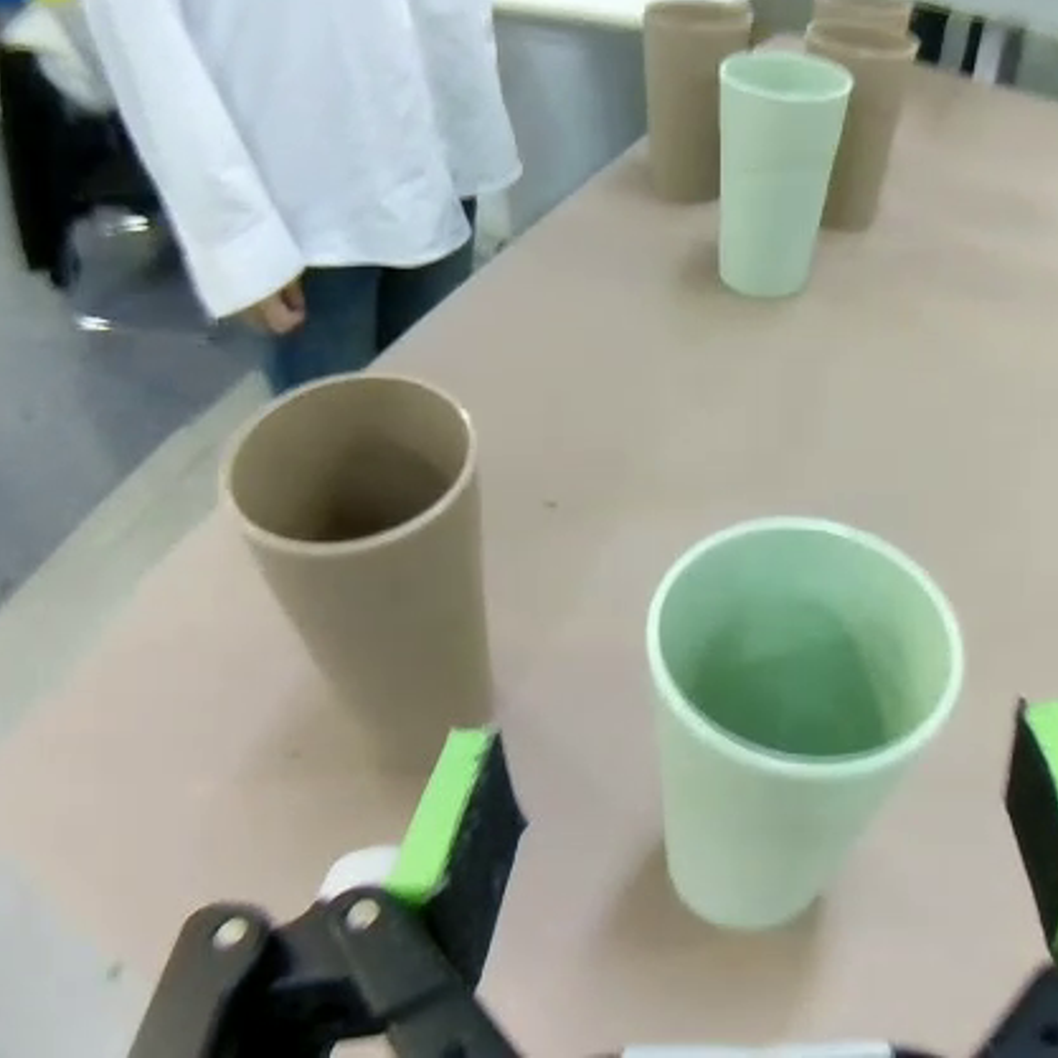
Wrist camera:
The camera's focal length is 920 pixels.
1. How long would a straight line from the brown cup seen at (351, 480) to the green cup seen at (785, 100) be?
About 36.4 cm apart.
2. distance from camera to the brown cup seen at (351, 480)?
The brown cup seen at (351, 480) sits about 34.4 cm away.
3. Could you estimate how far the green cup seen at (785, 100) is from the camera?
It's about 54.2 cm away.
